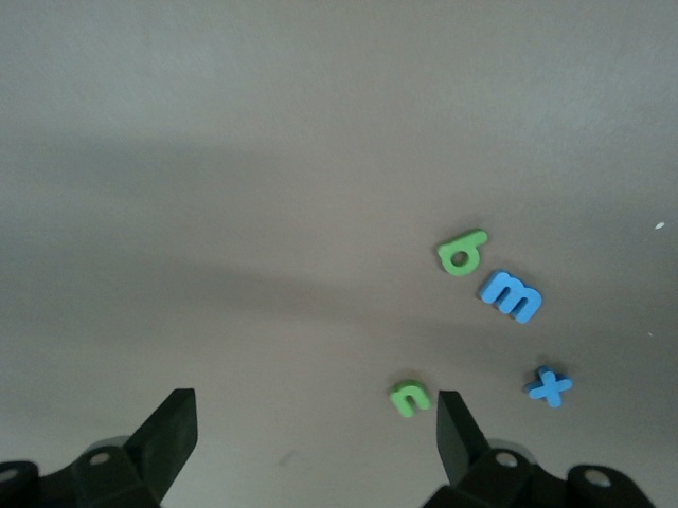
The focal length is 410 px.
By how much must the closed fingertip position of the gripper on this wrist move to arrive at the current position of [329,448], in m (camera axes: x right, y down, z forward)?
(0.001, 0.088, 0.160)

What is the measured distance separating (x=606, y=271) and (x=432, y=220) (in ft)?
0.391

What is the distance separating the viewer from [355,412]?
0.314m

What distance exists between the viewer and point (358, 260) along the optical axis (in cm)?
28.0

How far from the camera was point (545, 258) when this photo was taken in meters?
0.269

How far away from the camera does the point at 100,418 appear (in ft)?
1.106

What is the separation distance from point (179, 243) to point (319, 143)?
12.1cm

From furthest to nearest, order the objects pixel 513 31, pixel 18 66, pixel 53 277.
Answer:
pixel 53 277
pixel 18 66
pixel 513 31

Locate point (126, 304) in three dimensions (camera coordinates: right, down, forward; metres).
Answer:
(-0.161, 0.034, 0.305)

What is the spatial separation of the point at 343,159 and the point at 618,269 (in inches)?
7.59

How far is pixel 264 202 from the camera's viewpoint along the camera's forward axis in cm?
27.4

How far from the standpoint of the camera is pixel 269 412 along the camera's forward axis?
12.61 inches

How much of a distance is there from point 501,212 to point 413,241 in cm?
5.9

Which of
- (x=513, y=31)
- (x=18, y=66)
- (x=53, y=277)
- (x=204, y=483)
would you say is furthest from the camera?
(x=204, y=483)

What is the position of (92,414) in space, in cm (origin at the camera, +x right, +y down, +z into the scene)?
(-20.7, 12.9, 33.7)

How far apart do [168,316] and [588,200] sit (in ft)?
0.980

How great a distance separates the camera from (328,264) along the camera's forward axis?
28.3 cm

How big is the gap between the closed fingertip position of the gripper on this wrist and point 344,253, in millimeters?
133

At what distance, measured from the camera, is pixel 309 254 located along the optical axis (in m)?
0.282

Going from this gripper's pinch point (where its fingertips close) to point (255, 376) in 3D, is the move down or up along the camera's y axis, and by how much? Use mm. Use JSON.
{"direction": "down", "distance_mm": 28}

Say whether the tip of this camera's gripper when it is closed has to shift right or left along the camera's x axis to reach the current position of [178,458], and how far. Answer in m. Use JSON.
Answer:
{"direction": "left", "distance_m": 0.044}

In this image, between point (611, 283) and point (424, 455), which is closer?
point (611, 283)

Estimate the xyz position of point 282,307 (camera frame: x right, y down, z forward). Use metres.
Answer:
(-0.043, 0.035, 0.295)

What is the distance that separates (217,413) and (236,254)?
0.440 feet

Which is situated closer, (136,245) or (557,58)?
(557,58)

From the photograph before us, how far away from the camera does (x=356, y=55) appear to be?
0.801 feet
